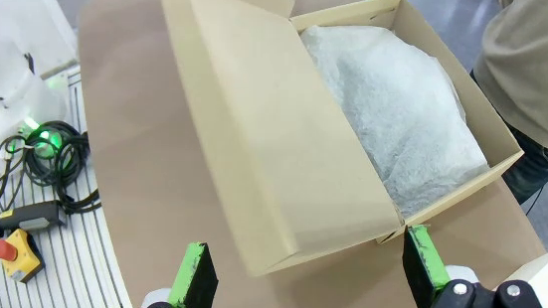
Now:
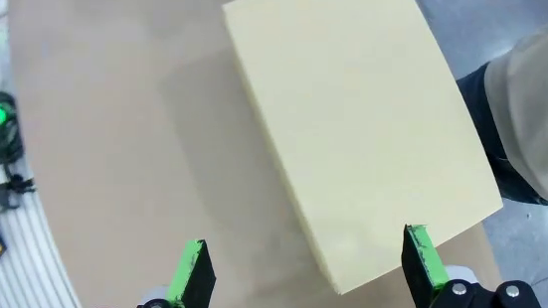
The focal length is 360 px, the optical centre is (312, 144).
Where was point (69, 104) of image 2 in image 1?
[141, 115]
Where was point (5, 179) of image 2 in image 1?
[55, 197]
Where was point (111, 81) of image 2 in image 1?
[182, 97]
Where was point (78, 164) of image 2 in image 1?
[146, 161]
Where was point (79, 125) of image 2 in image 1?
[149, 130]
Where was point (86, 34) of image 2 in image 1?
[158, 64]
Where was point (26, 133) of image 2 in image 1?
[94, 138]
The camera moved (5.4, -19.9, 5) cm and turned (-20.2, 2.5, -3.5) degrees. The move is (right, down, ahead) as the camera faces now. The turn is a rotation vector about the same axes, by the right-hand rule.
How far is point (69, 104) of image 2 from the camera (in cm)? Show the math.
Same point in image 1: (141, 115)
Lens distortion: too large to triangulate
Depth by eye ~ 44.5 cm
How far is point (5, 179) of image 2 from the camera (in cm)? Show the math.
Same point in image 1: (55, 197)
Lens distortion: too large to triangulate
Depth by eye ~ 51.9 cm
